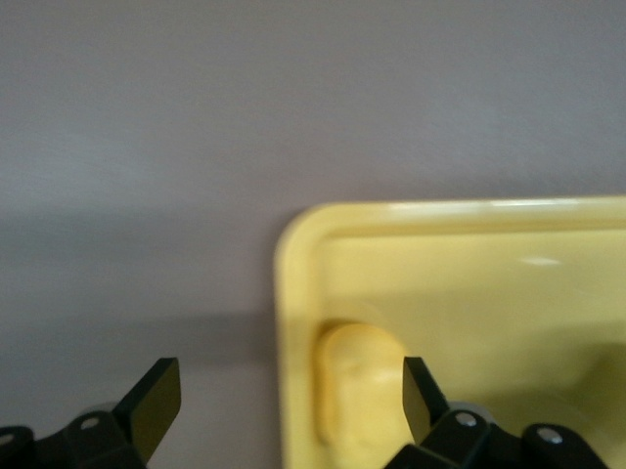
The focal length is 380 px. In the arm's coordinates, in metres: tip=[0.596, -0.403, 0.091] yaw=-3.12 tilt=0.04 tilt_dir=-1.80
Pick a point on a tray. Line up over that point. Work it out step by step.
Tray: at (503, 292)
Going straight down, the gripper lands at: (298, 329)
Offset right in the image ≈ 0.142 m
Offset up in the image ≈ 0.017 m
Image right, in the arm's axes = (cos(yaw), sin(yaw)) = (cos(-3.12), sin(-3.12)) = (-1.000, -0.022)
Image up, in the arm's axes = (-sin(yaw), cos(yaw)) = (0.022, -1.000)
Move = offset right × image right + offset up × image up = 0.142 × (-1.000, -0.022) + 0.017 × (0.022, -1.000) = (-0.142, -0.020) m
Goal = tip + move = (0.596, -0.403) + (-0.142, -0.020) = (0.454, -0.423) m
Distance to move = √((-0.142)² + (-0.020)²) = 0.143 m
Lined up before moving (within 0.02 m)? 0.143 ≥ 0.02, so no
